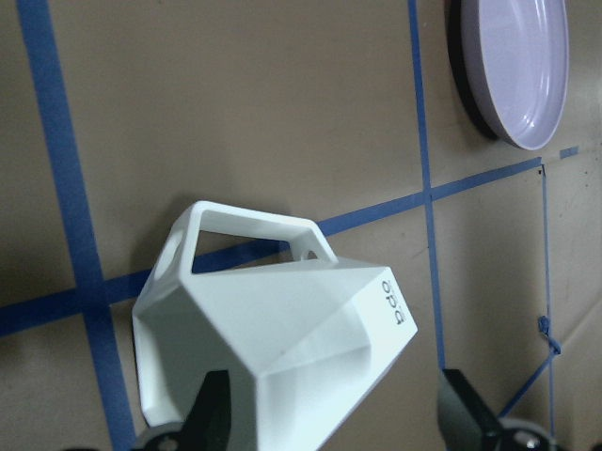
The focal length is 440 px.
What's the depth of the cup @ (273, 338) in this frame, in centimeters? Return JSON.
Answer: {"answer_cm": 13.9}
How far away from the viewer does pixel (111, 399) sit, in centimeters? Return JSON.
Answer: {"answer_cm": 17.2}
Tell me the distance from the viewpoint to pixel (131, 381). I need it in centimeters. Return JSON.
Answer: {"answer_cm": 17.7}
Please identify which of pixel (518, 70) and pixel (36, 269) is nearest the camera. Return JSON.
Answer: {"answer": "pixel (36, 269)"}
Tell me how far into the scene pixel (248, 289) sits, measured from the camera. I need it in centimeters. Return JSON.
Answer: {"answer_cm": 15.2}
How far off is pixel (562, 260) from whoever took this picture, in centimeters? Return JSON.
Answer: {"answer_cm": 54.3}
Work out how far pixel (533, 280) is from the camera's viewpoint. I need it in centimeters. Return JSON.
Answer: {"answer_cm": 47.8}
